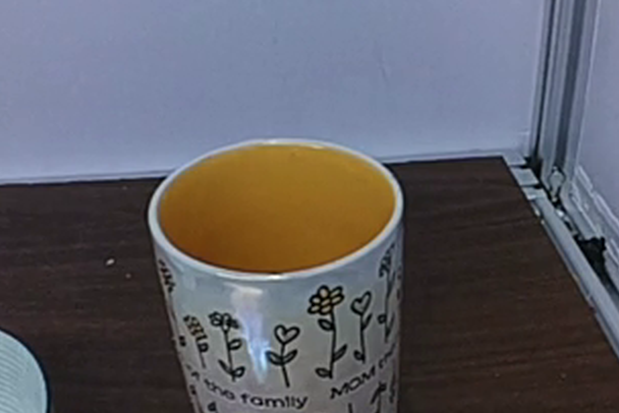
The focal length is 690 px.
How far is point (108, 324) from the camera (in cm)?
33.5
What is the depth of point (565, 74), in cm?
50.1
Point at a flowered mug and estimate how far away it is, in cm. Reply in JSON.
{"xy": [275, 234], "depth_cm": 27.4}
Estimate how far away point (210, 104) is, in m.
0.485
